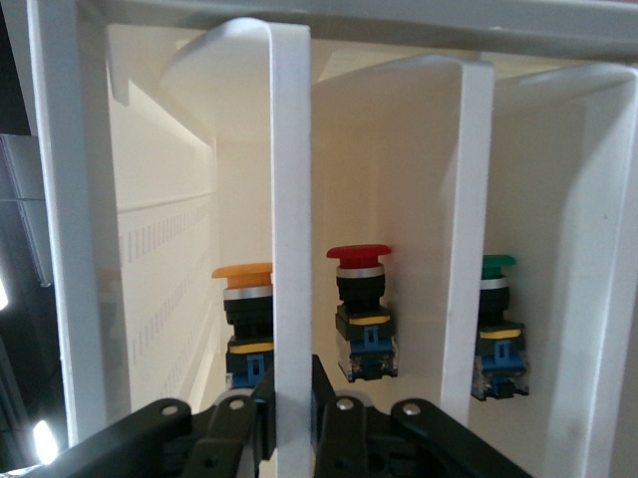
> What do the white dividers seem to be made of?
They seem to be made of plastic.
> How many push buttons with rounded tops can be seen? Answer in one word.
Three
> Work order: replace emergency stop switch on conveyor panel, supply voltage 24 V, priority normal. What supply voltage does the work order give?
The work order gives a supply voltage of 24 V.
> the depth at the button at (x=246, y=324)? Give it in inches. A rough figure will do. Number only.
8
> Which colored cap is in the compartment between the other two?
The red cap is in the compartment between the other two.
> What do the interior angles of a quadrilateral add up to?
360 degrees
